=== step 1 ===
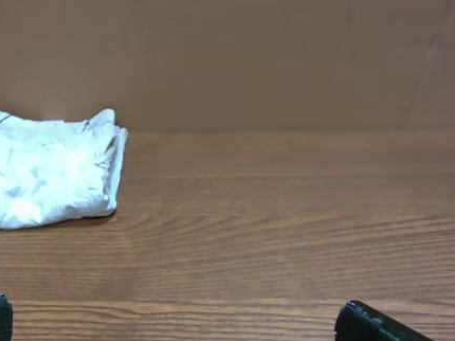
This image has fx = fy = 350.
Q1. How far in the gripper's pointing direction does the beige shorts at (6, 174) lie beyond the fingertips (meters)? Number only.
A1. 0.31

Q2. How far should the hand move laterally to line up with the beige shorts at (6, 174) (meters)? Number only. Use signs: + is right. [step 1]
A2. -0.21

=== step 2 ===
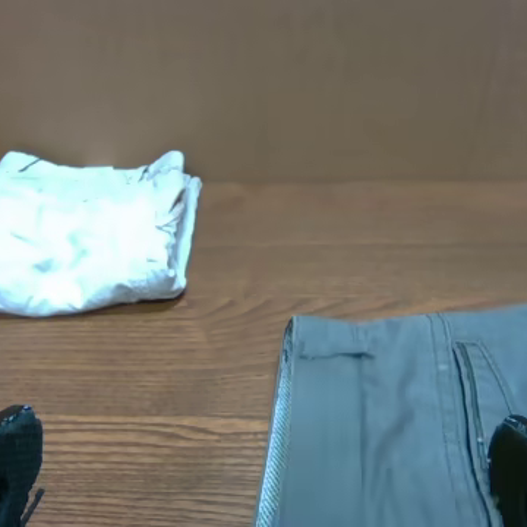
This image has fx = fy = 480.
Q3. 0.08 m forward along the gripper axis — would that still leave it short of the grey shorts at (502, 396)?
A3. yes

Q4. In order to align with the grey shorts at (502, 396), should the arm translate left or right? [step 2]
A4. right

